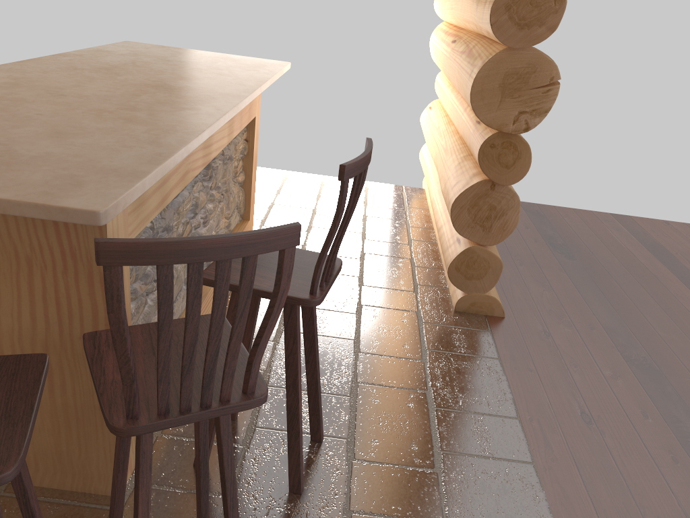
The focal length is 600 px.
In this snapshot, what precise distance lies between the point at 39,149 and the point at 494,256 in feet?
8.72

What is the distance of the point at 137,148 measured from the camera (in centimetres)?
185

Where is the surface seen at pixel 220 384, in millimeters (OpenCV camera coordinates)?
(-309, 311, 1486)

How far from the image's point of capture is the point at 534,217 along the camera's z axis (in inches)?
227

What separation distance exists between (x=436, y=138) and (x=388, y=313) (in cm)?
185

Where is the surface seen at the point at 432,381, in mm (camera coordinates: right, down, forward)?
(451, 632, 3088)

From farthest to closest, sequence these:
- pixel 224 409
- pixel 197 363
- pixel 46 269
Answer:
pixel 46 269, pixel 197 363, pixel 224 409

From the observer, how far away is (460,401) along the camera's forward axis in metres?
2.96

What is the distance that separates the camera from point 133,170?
1.65m

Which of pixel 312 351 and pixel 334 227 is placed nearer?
pixel 334 227

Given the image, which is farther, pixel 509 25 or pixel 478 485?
pixel 509 25

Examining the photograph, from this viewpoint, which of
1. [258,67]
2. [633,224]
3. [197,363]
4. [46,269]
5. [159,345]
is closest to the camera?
[159,345]

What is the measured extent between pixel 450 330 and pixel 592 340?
0.90m

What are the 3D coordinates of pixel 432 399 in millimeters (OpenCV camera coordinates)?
(434, 693, 2948)

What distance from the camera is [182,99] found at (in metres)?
2.62

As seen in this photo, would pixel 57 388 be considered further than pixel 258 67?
No

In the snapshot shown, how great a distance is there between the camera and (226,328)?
1723mm

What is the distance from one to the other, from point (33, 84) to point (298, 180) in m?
3.53

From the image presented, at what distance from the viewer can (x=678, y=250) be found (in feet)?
17.7

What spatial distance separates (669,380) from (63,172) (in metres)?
3.27

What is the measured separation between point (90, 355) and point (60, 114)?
1.02 metres

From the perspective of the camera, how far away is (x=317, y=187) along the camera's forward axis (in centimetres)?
582

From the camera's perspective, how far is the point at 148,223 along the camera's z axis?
2.11 m
